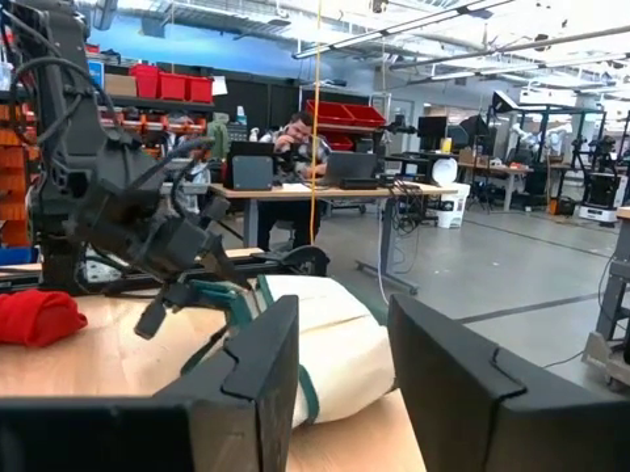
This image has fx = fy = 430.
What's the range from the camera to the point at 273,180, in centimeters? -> About 252.3 cm
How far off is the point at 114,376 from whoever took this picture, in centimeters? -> About 43.3 cm
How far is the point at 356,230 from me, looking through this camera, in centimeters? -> About 479.6 cm
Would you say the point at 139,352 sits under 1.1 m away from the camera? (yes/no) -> Yes
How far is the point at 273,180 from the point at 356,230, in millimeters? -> About 2394 mm
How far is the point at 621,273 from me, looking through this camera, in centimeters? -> About 228.5 cm
